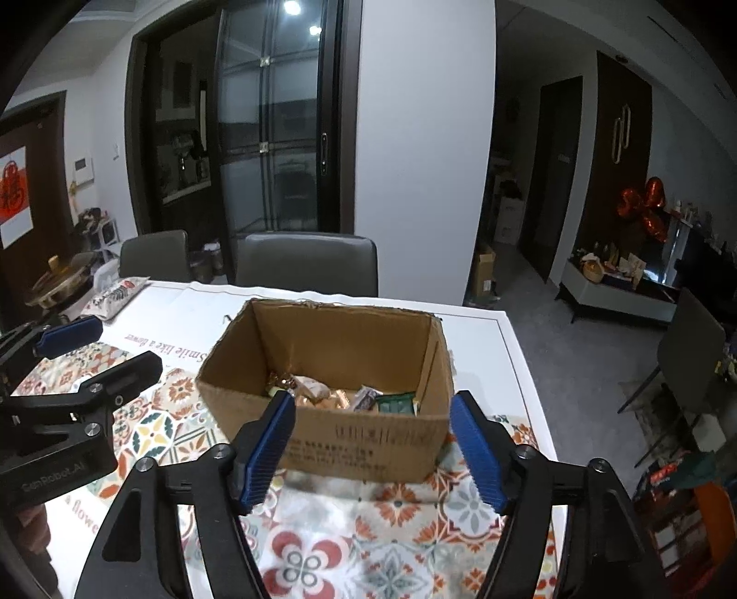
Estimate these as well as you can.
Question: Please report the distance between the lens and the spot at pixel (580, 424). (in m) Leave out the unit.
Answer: 1.12

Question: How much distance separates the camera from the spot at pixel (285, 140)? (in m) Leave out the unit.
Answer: 1.19

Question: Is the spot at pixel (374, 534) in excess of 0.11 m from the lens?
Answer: yes

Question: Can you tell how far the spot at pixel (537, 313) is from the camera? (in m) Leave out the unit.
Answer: 1.95

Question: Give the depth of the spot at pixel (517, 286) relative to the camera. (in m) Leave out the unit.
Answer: 2.28

